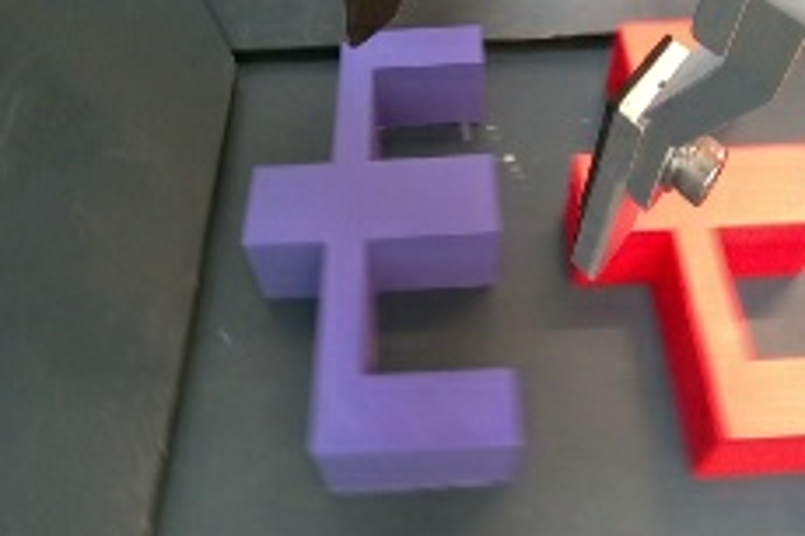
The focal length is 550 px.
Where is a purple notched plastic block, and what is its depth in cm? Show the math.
Location: (348, 232)
Edge pixels: (256, 278), (500, 252)
Size in the image = √((500 − 256)² + (278 − 252)²) = 245 px
Physical size ≈ 10.1 cm
Distance = focal length × physical size ÷ size in the image = 550 × 10.1 ÷ 245 = 22.7 cm
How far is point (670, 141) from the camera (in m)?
0.107
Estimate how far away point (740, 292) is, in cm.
23.4
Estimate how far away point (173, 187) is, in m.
0.237
